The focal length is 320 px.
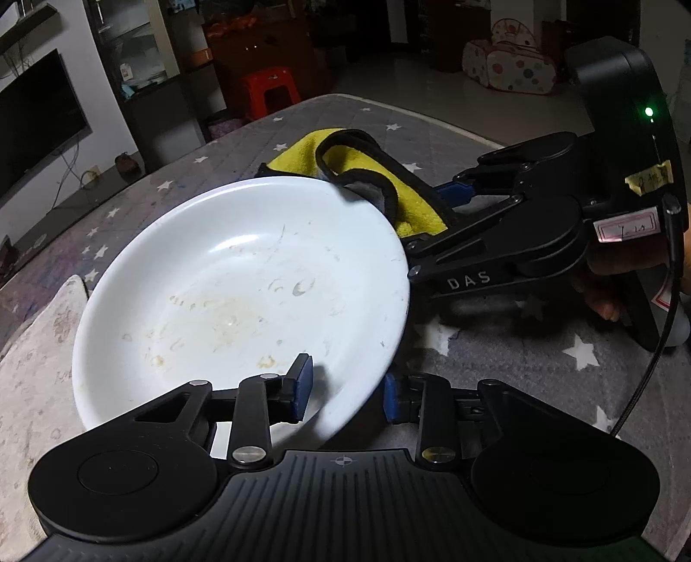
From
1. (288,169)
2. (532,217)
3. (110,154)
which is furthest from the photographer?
(110,154)

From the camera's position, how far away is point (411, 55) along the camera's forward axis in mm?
3213

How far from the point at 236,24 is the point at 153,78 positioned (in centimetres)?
70.4

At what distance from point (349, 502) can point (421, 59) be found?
4074 mm

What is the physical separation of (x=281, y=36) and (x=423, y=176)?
1998 millimetres

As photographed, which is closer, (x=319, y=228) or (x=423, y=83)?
(x=319, y=228)

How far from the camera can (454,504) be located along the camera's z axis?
4.5 cm

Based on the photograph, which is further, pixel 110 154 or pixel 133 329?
pixel 110 154

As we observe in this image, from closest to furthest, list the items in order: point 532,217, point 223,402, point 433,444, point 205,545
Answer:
point 205,545 → point 433,444 → point 223,402 → point 532,217

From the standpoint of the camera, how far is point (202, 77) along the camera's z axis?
57.49 inches

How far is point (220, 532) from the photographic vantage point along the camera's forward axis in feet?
0.124

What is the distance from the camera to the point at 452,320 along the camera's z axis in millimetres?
176

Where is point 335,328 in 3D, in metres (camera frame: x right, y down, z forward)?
(-0.005, 0.023, 0.174)

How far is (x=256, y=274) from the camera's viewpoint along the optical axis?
0.215m

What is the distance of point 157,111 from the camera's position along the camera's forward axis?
1.382 meters

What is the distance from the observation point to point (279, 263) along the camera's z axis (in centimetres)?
21.7

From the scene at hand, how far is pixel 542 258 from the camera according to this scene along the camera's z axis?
0.340 ft

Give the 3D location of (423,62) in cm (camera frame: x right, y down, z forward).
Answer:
(88.9, -248.9, 290.6)

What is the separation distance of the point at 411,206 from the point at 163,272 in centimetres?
18.3

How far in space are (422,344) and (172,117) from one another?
190.9cm

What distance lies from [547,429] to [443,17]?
134.80 inches

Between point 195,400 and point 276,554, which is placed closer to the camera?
point 276,554

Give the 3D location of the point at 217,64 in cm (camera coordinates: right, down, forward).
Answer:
(-74.3, -130.0, 146.5)
